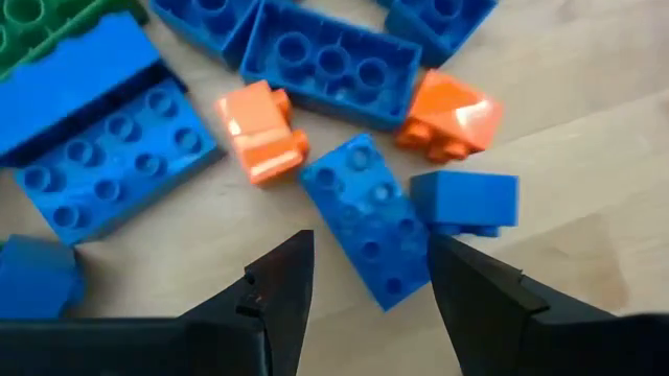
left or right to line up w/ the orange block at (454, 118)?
right

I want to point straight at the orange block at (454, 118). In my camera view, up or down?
up

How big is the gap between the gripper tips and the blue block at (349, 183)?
31 mm

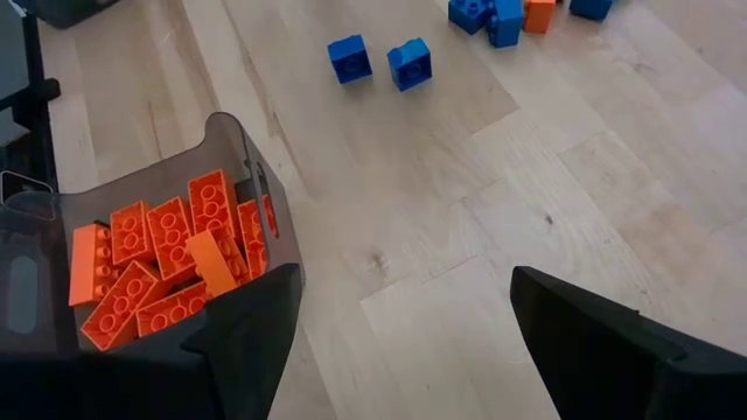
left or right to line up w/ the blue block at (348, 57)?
left

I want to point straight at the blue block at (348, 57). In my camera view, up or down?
up

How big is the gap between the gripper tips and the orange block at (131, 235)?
292 mm

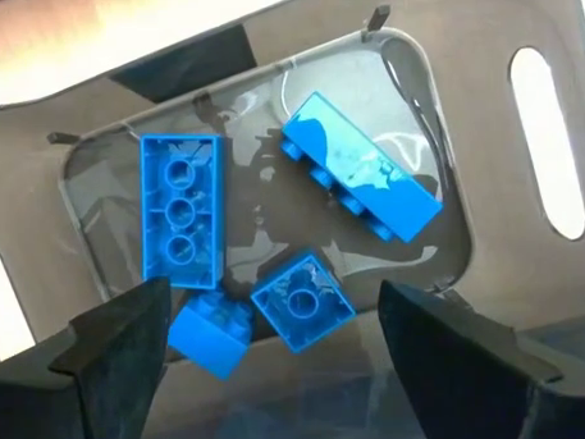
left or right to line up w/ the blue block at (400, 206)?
right

